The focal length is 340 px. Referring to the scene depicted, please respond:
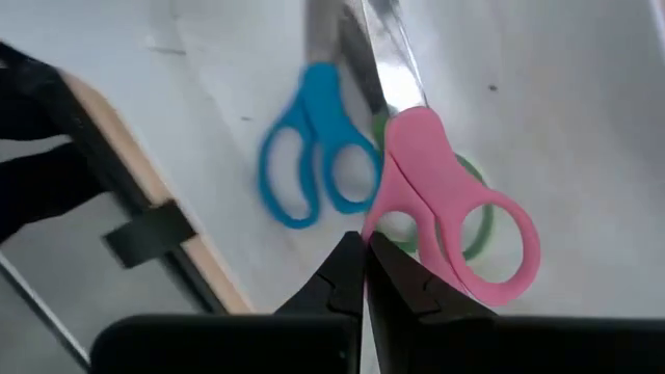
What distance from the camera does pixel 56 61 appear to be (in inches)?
3.90

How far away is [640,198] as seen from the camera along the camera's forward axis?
154 mm

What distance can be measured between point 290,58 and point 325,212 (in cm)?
7.7

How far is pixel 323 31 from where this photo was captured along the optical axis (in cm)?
14.9

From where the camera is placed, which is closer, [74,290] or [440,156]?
[440,156]

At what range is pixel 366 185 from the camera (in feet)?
0.554

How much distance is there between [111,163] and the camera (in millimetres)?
189

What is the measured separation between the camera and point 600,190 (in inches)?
6.11

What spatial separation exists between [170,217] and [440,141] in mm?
154

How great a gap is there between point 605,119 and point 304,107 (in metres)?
0.133

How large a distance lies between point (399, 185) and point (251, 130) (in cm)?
9.5

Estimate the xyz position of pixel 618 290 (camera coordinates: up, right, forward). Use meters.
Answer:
(-0.052, 0.145, 0.169)

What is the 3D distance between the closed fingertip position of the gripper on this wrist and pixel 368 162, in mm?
64

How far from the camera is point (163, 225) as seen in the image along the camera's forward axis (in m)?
0.191

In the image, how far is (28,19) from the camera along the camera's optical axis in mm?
94

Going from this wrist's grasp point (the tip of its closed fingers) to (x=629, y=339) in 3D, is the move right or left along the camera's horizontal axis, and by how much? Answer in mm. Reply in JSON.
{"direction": "right", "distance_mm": 20}

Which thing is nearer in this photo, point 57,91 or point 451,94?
point 451,94

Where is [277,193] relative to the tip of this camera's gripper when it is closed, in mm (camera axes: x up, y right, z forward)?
(16, -39, 68)

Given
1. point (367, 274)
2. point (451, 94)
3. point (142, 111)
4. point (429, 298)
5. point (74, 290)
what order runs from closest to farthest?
1. point (429, 298)
2. point (367, 274)
3. point (142, 111)
4. point (451, 94)
5. point (74, 290)

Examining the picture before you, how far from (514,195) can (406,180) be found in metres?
0.089

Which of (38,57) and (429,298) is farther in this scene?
(38,57)

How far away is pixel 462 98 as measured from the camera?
0.494 feet

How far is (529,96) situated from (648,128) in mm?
52

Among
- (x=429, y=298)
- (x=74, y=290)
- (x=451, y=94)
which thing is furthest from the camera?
(x=74, y=290)

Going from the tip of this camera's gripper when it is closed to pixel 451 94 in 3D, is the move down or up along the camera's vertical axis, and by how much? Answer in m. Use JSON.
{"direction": "up", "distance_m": 0.061}

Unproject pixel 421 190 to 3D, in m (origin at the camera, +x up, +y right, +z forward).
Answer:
(-0.001, 0.027, 0.102)

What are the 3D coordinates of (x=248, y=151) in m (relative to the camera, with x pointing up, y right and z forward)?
(0.019, -0.043, 0.172)
